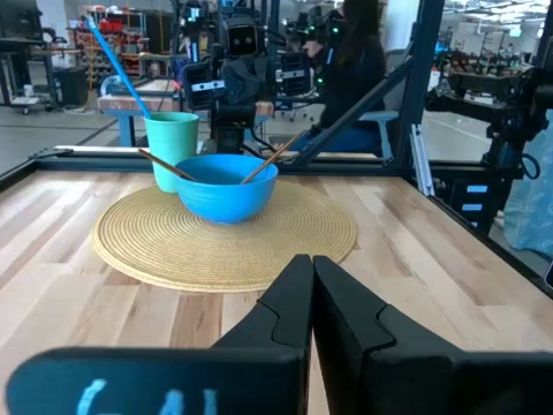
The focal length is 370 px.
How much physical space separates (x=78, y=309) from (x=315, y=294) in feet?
1.240

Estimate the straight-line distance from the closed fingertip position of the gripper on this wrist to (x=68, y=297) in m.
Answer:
0.383

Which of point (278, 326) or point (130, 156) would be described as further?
point (130, 156)

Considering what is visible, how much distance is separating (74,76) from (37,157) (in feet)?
17.685

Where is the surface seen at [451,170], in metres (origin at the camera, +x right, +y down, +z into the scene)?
(0.411, -0.088, 0.870)

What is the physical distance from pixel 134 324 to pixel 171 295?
0.174ft

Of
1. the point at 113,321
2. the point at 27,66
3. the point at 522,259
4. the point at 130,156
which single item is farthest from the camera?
the point at 27,66

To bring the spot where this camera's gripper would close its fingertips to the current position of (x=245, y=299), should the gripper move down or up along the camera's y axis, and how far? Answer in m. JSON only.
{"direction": "down", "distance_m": 0.081}

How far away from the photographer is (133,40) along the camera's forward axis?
16.038 feet

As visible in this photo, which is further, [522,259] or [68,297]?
[522,259]

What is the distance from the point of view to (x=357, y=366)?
0.065m

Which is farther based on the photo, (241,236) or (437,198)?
(437,198)

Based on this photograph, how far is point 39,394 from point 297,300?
4.8 centimetres

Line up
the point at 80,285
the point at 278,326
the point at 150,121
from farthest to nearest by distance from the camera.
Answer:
the point at 150,121 > the point at 80,285 > the point at 278,326

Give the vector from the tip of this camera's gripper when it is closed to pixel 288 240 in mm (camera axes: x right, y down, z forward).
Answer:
(6, 27, 431)

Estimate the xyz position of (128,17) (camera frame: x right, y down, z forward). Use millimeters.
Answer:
(-1886, -2415, 4780)

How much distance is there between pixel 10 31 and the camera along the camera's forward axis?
4.877 meters

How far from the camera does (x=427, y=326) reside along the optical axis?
38.6cm

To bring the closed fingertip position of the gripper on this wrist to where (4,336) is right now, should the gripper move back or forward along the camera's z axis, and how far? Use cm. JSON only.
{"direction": "forward", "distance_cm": 23.8}

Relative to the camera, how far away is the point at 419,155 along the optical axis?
0.811 metres

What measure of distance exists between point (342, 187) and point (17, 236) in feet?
1.868

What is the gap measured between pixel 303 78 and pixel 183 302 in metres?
0.390

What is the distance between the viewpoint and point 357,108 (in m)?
0.795

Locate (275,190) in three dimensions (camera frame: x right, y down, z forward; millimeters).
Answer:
(-1, -32, 728)

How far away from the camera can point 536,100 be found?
2.481 feet

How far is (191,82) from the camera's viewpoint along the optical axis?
546 mm

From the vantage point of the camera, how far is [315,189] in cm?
76.0
